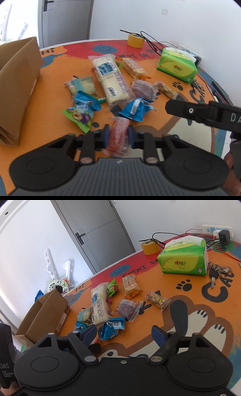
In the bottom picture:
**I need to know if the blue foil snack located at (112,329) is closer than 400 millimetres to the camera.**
Yes.

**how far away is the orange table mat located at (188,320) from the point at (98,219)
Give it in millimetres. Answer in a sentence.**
The actual distance between the point at (98,219) and the orange table mat located at (188,320) is close to 1974 millimetres.

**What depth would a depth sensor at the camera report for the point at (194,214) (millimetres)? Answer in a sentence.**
In camera coordinates, the point at (194,214) has a depth of 428 millimetres.

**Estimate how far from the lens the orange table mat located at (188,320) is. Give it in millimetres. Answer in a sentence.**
From where the picture was taken, the orange table mat located at (188,320) is about 176 millimetres away.

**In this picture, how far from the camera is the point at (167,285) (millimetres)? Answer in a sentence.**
As far as I can tell, the point at (167,285) is 270 millimetres from the camera.

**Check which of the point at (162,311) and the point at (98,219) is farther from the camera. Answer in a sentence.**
Comparing the point at (162,311) with the point at (98,219), the object at greater depth is the point at (98,219).

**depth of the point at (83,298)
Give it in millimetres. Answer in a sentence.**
The z-distance from the camera to the point at (83,298) is 425 millimetres.

